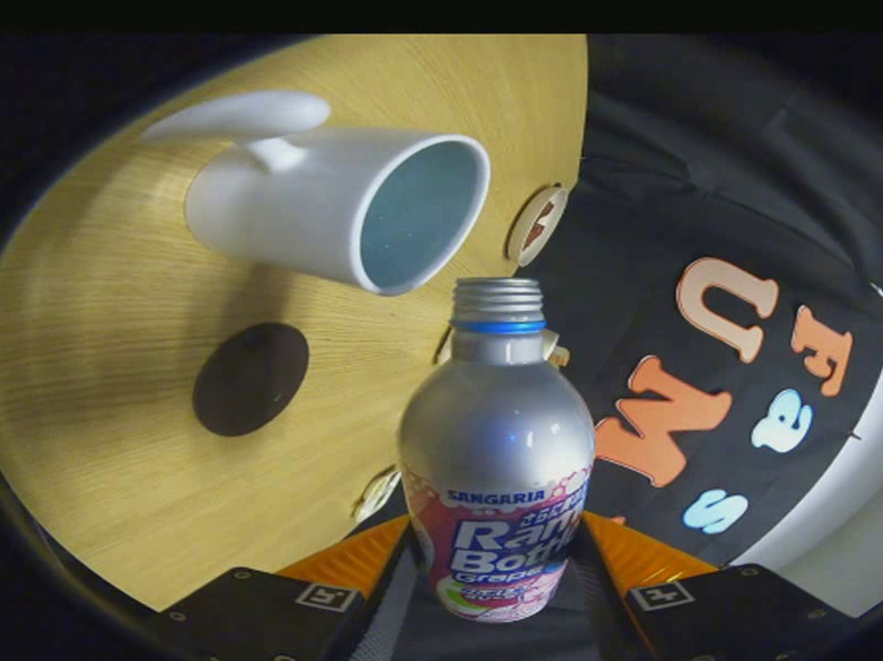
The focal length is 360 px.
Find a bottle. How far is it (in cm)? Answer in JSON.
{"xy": [494, 431], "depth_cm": 9.6}
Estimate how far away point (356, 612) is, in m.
0.066
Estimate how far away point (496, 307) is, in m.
0.099
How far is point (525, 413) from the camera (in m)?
0.098
